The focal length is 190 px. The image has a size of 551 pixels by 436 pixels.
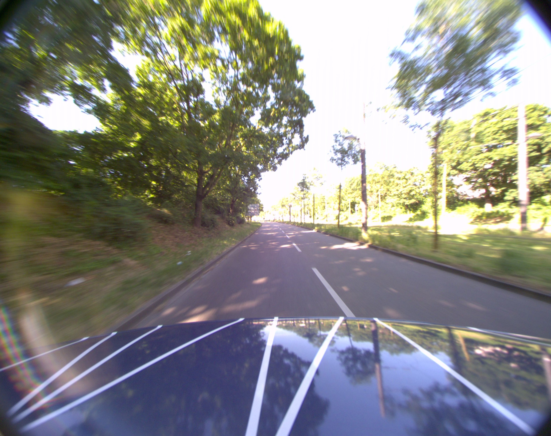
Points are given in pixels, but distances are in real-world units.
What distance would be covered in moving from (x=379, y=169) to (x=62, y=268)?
29937 mm

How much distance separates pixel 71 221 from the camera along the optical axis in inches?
207

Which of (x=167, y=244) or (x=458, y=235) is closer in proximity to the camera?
(x=167, y=244)

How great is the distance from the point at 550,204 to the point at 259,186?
29805 mm

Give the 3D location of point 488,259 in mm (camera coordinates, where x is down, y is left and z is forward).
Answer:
(1209, -6576, 6014)

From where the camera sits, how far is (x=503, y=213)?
2189 cm

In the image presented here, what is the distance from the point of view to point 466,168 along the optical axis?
21222 millimetres

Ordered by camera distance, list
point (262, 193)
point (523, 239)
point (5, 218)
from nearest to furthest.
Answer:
point (5, 218) → point (523, 239) → point (262, 193)

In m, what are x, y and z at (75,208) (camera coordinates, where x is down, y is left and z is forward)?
(-0.32, 5.70, 5.48)

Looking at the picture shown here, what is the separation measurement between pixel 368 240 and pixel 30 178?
12.3m

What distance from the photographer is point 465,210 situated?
26.7 metres

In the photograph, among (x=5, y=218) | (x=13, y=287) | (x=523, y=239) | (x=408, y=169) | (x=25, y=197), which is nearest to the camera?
(x=13, y=287)

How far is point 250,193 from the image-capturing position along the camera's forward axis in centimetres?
2278

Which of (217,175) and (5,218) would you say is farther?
(217,175)

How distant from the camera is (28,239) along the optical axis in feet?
12.9

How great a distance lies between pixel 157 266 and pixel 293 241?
9.31 metres

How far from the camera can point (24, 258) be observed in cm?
349

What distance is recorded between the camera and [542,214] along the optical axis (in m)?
18.3

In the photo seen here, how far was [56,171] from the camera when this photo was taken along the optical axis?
5.30m

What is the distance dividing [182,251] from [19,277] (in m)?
4.57

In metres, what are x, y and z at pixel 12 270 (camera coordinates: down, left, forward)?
(0.84, 4.42, 3.24)

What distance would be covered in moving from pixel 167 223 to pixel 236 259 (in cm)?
396

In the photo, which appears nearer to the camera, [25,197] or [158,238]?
[25,197]
